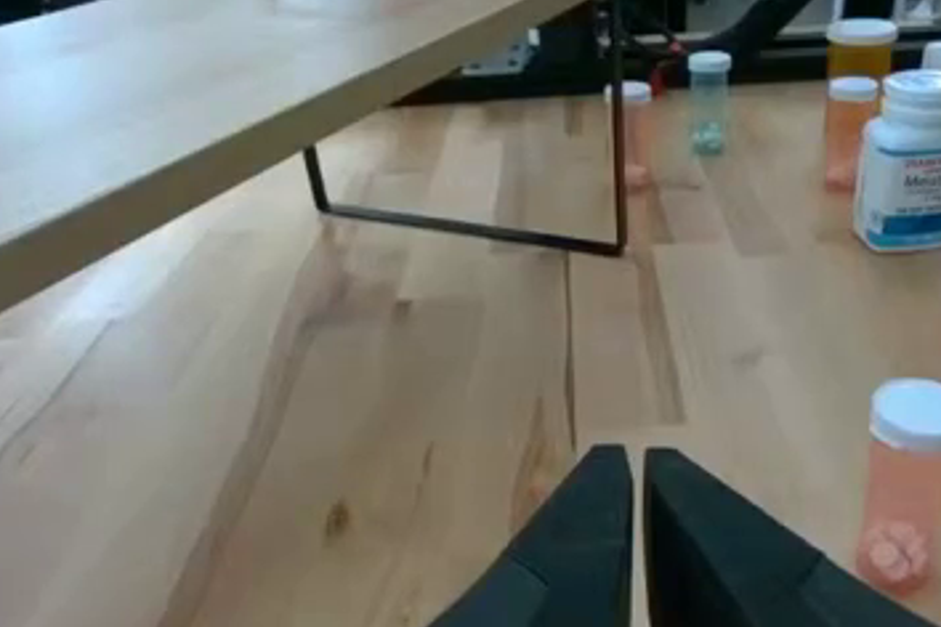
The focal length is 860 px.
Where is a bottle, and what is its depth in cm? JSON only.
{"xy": [918, 139], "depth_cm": 45.1}
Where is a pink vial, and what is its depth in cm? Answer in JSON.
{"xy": [918, 407], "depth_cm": 26.1}
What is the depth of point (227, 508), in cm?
35.0
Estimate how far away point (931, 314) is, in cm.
43.3
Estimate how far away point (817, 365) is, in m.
0.407
